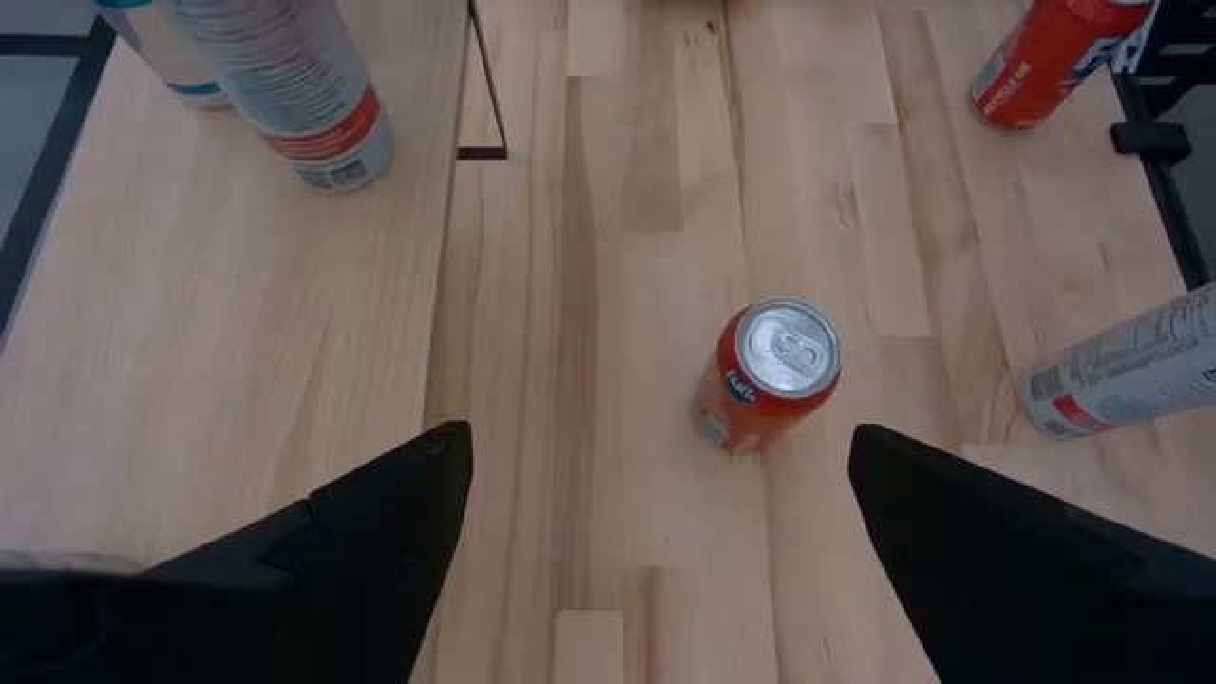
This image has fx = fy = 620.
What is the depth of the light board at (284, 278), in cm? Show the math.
Physical size: about 19.5 cm
Edge pixels: (43, 253), (434, 295)
Size in the image = sqrt((434 - 43)^2 + (295 - 253)^2) = 393 px
Distance from the camera = focal length * physical size / size in the image = 620 * 19.5 / 393 = 30.8 cm
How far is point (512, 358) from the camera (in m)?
0.437
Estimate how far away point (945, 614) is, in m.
0.082
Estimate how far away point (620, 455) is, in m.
0.414
